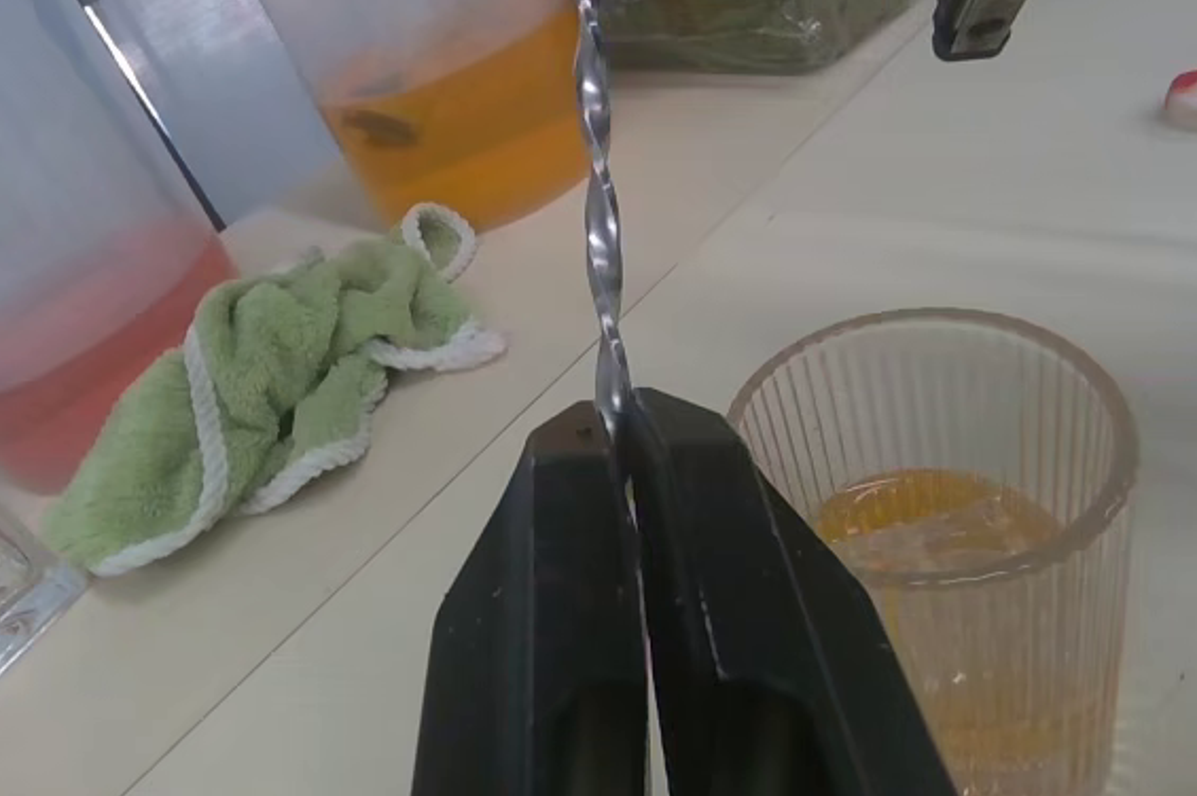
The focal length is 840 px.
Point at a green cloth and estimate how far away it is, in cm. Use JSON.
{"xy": [248, 411], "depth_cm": 34.2}
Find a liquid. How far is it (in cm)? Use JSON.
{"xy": [465, 125], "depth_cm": 44.4}
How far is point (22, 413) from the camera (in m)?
0.381
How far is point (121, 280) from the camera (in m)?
0.386
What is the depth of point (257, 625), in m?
0.297
